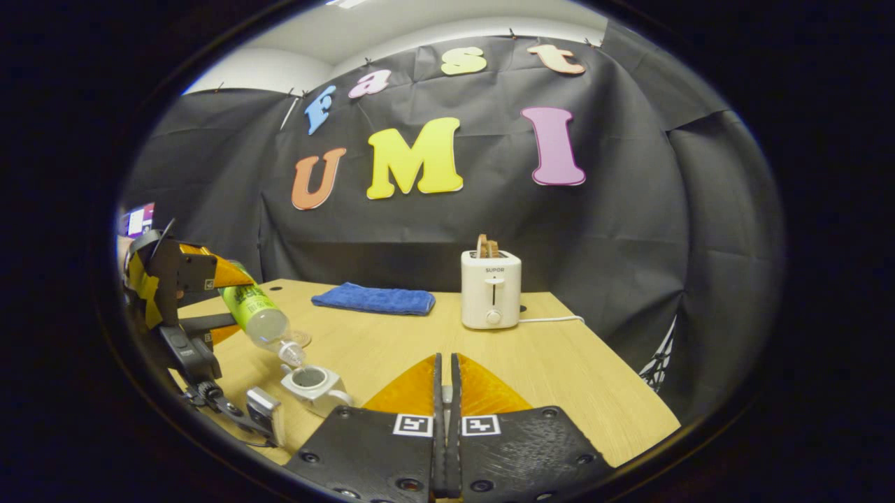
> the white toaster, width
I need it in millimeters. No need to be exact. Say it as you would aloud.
One hundred eighteen millimetres
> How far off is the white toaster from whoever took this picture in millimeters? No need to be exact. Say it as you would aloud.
Four hundred seventeen millimetres
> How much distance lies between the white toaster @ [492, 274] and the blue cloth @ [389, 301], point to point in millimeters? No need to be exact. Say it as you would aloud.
Two hundred ninety-three millimetres
